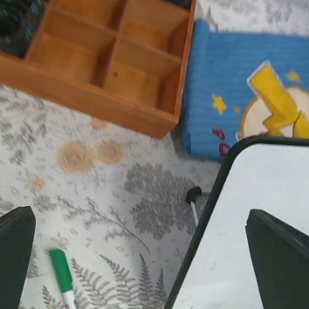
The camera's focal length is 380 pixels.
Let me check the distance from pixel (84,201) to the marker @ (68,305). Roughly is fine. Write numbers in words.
eleven centimetres
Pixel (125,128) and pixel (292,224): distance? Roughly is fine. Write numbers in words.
twenty-two centimetres
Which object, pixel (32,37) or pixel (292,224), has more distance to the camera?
pixel (32,37)
